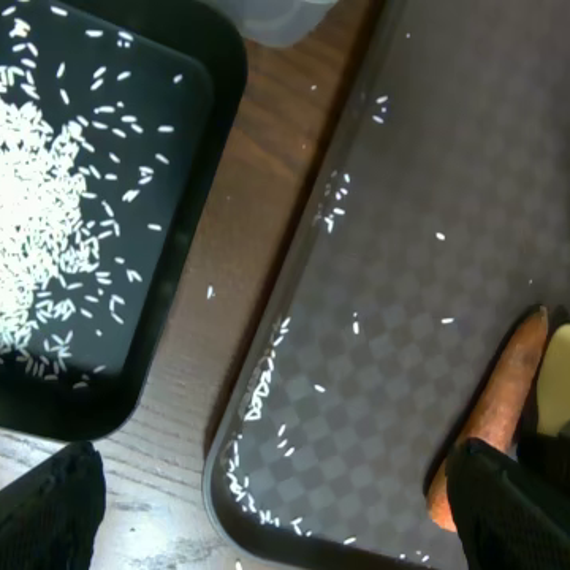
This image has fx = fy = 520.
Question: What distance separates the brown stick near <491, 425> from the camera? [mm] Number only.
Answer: 270

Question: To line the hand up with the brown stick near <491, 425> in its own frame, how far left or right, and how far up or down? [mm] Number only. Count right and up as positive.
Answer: 116, -112

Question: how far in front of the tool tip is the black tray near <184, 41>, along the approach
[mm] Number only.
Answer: 185

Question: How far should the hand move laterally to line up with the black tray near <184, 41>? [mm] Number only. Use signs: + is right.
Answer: -39

